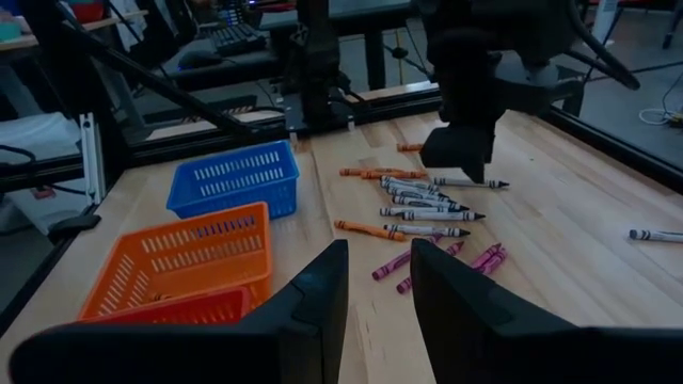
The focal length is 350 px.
**Give the straight-line distance between the orange crayon located at <347, 225> and the tool tip. Answer in a sentence.**
The orange crayon located at <347, 225> sits 0.293 m from the gripper's fingertips.

**How far is it from the fingertips to the orange basket located at <197, 255>? Answer in a sentence.**
Right now, the orange basket located at <197, 255> is 0.319 m from the gripper tips.

**If I'm the end effector, what's the offset to the magenta crayon located at <401, 259> from my fingertips? Answer in a sentence.**
For the tool tip to get to the magenta crayon located at <401, 259>, move it 0.046 m to the right, 0.130 m down and 0.208 m forward.

**Should the hand be moved left or right to match up with the grey-white crayon located at <638, 235>? Answer in a sentence.**
To line up with the grey-white crayon located at <638, 235>, the gripper must shift right.

